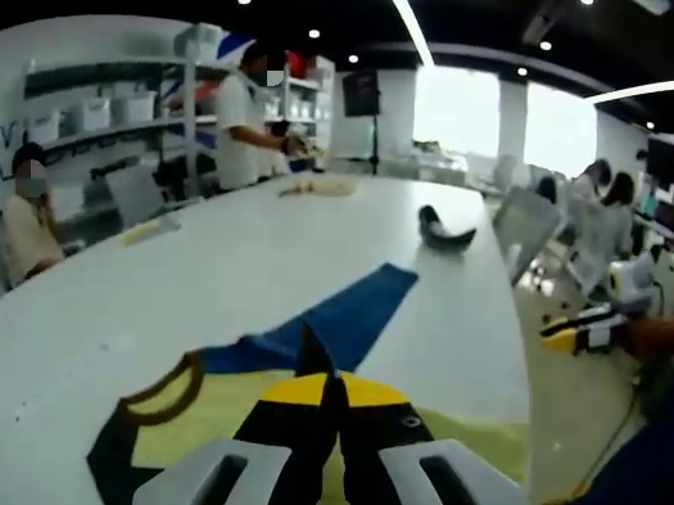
Question: Can you tell me whether the spot at pixel (470, 311) or the spot at pixel (493, 275) is closer to the camera? Tell me briefly.
Answer: That's the spot at pixel (470, 311).

Question: Tell me how far into the scene the spot at pixel (349, 68) sits, measured from the camera. (Unit: inches) Tell me briefly.
Answer: The spot at pixel (349, 68) sits about 189.8 inches away.

Question: What's the depth of the spot at pixel (432, 115) in this frame (inches)? Tell me briefly.
Answer: Estimated at 184.0 inches.

Question: How far is the spot at pixel (432, 115) located from the spot at pixel (493, 275) (inches)? Tell me briefly.
Answer: Roughly 202.5 inches.

Question: Compute the depth of the spot at pixel (457, 294) in camera coordinates. (Unit: inches) Tell me briefly.
Answer: Close to 20.2 inches.

Question: Out of the spot at pixel (134, 199) and the spot at pixel (123, 419), which one is the farther away? Tell me briefly.
Answer: The spot at pixel (134, 199) is farther.

Question: Compute the norm of the vector from the spot at pixel (134, 199) to the spot at pixel (349, 68). (Unit: inches) Tell me briefly.
Answer: roughly 205.4 inches

